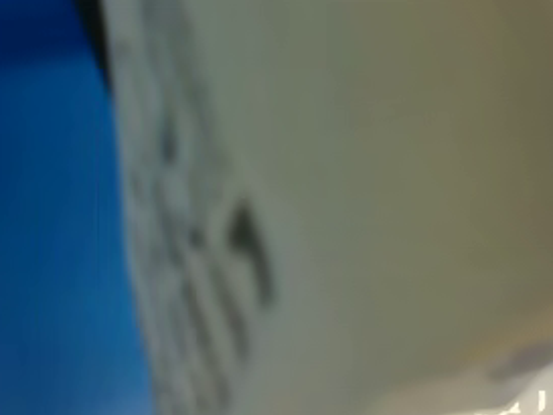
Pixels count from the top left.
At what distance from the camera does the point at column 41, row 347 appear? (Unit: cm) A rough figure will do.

Approx. 26 cm.

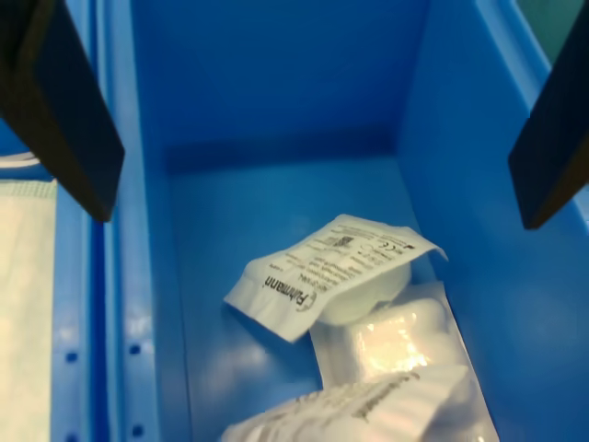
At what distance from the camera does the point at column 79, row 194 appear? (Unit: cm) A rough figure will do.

Approx. 11 cm.

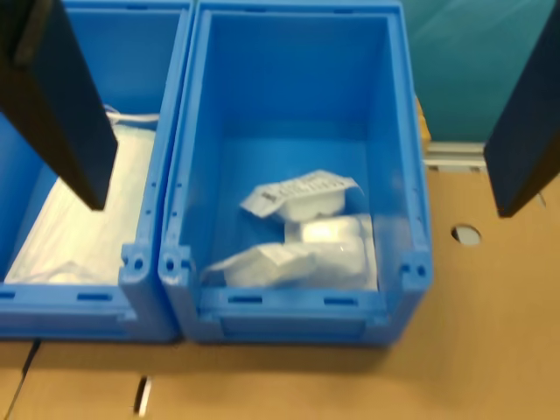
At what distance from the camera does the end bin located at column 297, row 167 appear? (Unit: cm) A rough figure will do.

Approx. 47 cm.

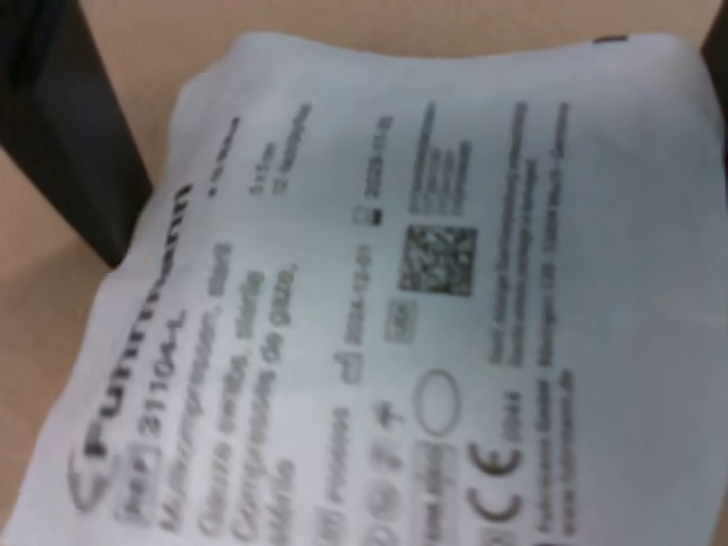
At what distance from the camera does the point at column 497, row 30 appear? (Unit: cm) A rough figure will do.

Approx. 15 cm.

